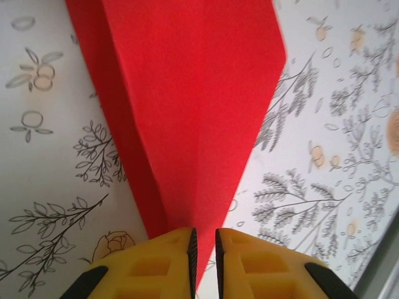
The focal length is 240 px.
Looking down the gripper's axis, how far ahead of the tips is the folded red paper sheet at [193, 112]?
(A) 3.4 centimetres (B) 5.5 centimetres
A
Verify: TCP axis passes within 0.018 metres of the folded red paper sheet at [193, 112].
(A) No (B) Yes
A
